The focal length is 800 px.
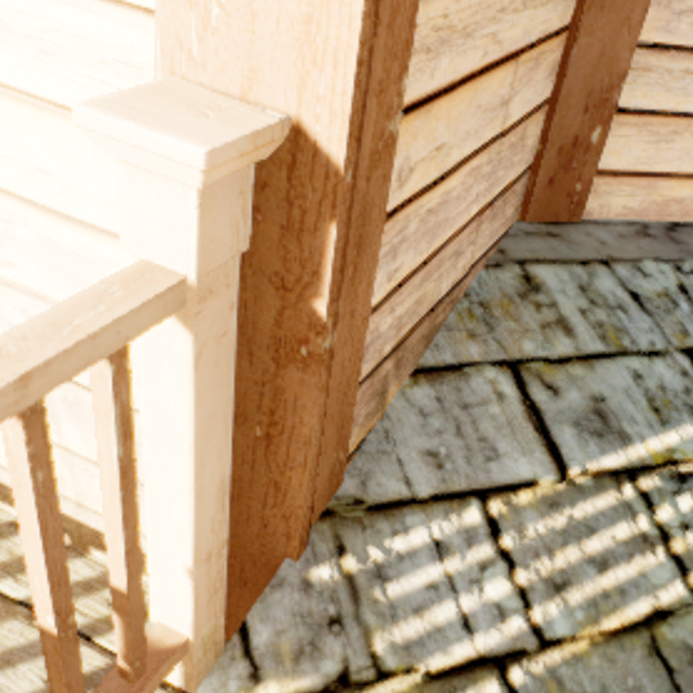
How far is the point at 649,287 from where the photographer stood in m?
2.08

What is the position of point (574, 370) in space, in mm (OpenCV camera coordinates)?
(534, 60, 1812)

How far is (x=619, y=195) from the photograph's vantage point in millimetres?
2208

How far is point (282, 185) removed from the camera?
103 cm

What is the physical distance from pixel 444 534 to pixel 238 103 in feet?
2.76

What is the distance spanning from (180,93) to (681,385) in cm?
138

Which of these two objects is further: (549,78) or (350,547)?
(549,78)

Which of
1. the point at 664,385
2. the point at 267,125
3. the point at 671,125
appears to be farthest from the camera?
the point at 671,125

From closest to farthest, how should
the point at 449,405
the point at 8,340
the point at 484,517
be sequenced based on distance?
1. the point at 8,340
2. the point at 484,517
3. the point at 449,405

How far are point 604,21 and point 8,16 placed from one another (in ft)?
4.24

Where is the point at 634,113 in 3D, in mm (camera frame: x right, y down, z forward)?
(752, -594, 2075)

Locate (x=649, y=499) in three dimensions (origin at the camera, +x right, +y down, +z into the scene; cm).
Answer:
(64, 32, 160)

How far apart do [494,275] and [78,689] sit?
131 cm

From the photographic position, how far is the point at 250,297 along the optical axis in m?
1.14

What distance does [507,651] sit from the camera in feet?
4.31

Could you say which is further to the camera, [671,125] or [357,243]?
[671,125]

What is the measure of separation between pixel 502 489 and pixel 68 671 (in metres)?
0.84

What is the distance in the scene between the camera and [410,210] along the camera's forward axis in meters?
1.36

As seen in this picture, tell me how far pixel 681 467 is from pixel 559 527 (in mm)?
372

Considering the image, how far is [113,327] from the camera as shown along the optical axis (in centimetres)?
90

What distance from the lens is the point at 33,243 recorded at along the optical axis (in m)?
1.35

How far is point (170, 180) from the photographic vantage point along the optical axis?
93 cm

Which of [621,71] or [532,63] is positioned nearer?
[532,63]
